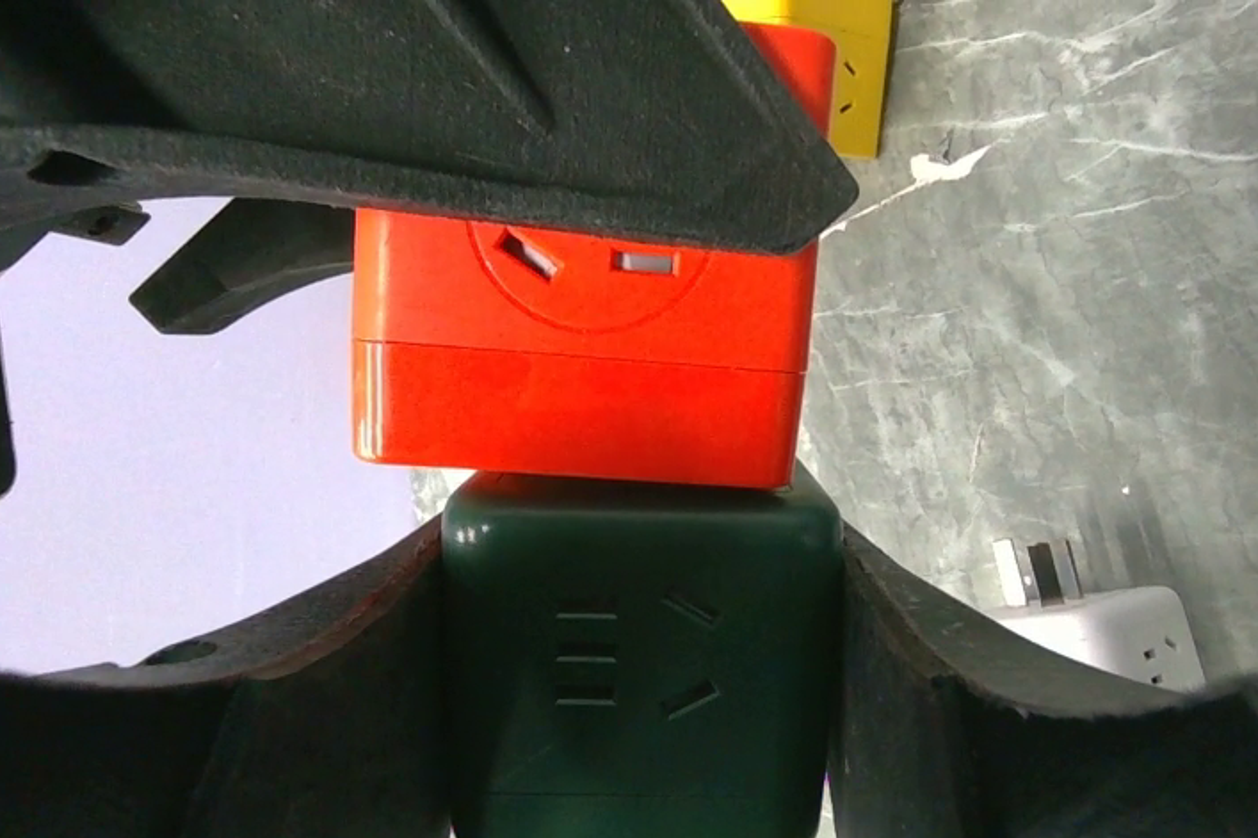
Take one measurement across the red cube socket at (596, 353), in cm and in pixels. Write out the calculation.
Real size ~ 6.0 cm
Endpoints: (355, 334), (804, 371)
Apparent size = sqrt((804 - 355)**2 + (371 - 334)**2) = 451 px
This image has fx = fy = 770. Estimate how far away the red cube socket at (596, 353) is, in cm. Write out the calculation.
Distance = focal length * real size / apparent size = 770 * 6.0 / 451 = 10.2 cm
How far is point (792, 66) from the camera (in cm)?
9.6
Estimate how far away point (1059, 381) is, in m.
0.249
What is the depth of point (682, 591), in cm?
10.5
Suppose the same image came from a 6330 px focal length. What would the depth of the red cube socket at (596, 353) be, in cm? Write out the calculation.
Distance = focal length * real size / apparent size = 6330 * 6.0 / 451 = 84.2 cm
